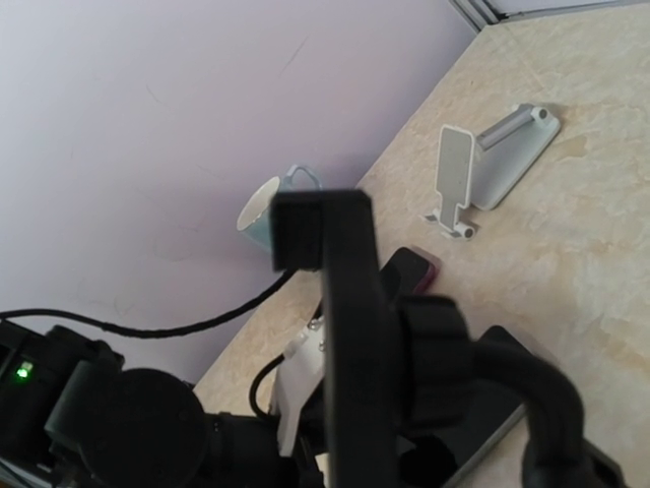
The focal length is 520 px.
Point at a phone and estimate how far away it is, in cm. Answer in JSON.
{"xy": [437, 460], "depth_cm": 32.6}
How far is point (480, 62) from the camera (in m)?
0.656
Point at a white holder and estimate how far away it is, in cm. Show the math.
Location: (504, 151)
Endpoints: (427, 219), (521, 104)
Size in pixels = sqrt((521 - 427)^2 + (219 - 104)^2) = 149 px
Real size: about 14.4 cm
Depth = focal length * real size / size in pixels = 520 * 14.4 / 149 = 50.3 cm
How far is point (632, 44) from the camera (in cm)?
42.7
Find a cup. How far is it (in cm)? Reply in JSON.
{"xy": [254, 224], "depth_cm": 59.6}
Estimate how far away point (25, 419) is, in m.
0.252
